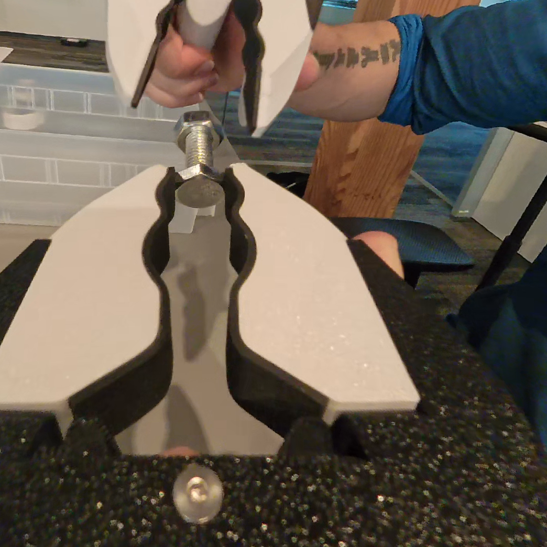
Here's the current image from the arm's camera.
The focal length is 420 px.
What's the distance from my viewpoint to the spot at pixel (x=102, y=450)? 58 mm
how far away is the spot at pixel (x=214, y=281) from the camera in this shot 372 mm
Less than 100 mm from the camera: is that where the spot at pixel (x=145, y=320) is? yep
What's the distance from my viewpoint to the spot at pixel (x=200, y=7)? 191 mm
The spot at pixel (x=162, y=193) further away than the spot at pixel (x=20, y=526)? yep
